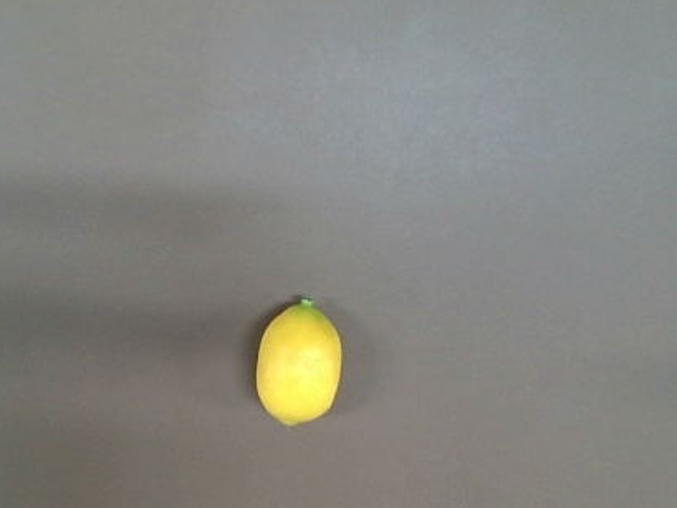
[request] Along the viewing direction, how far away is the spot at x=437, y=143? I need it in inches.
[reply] 18.6 in
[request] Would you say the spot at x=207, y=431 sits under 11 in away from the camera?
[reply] No
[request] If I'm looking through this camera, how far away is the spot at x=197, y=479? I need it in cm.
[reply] 50.8 cm
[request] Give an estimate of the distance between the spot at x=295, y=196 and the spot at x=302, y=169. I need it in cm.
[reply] 2.0 cm
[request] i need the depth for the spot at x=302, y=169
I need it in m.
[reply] 0.471 m
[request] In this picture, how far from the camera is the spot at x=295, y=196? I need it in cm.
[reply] 47.4 cm
